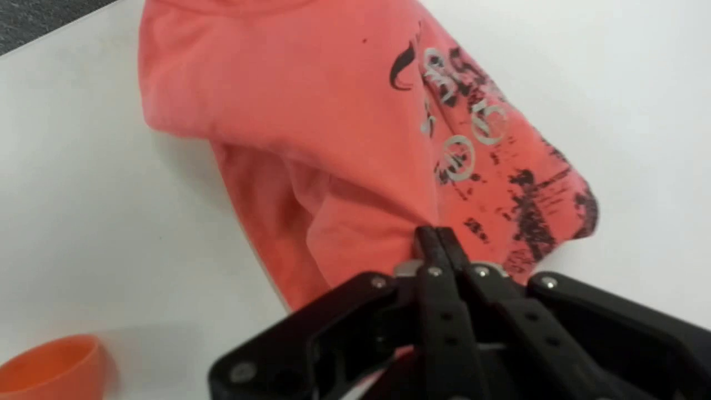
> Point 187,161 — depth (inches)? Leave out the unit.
11.1
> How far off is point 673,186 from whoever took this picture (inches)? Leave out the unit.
12.4
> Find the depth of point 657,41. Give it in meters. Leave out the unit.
0.309
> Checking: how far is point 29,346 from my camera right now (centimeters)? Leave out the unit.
28.2
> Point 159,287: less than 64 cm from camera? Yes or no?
yes
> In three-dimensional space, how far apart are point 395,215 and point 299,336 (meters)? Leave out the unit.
0.084
